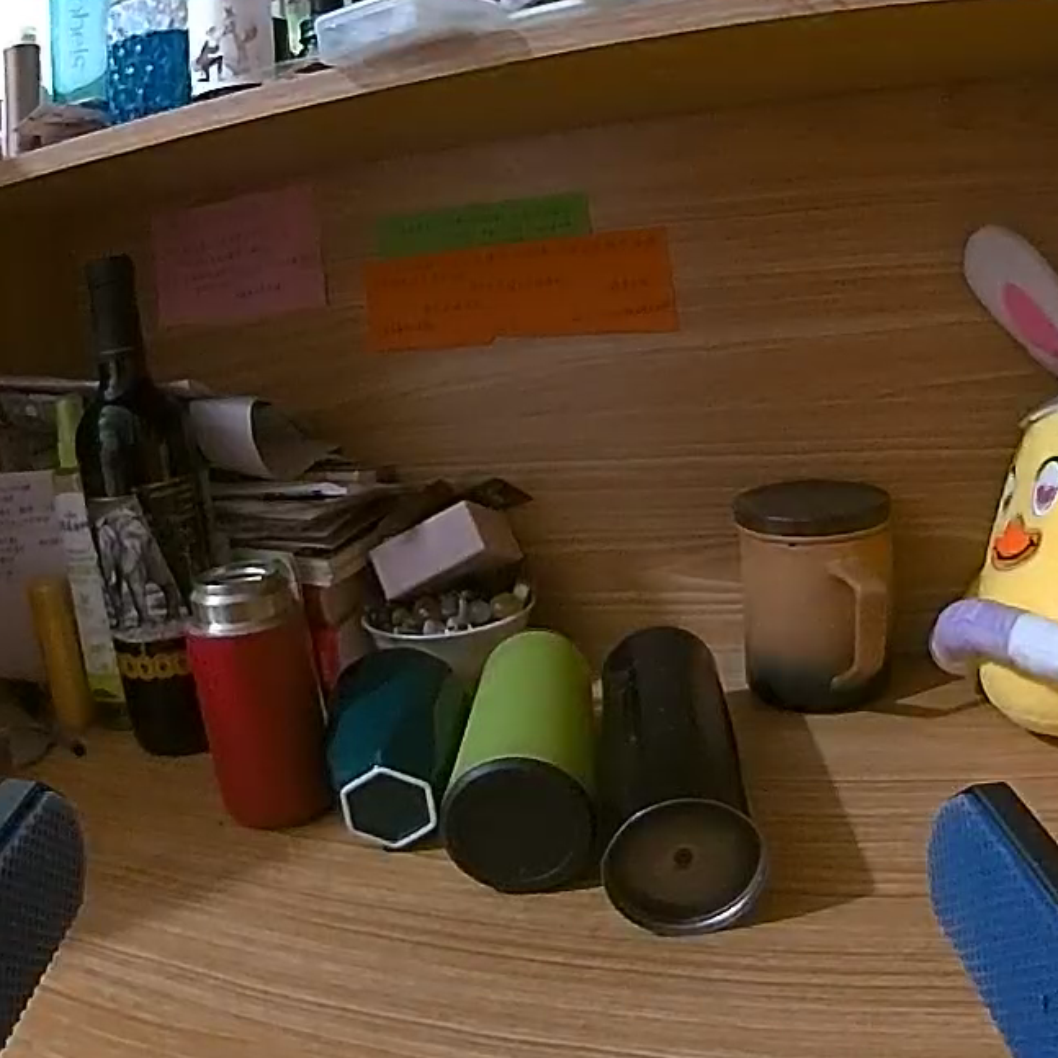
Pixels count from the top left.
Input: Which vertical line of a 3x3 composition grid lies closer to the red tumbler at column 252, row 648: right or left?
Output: left
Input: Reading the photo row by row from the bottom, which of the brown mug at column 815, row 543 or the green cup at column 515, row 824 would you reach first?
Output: the green cup
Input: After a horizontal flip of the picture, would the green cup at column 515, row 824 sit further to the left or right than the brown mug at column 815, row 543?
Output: right
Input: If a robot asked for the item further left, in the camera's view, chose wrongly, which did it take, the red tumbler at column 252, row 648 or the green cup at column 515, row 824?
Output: the green cup
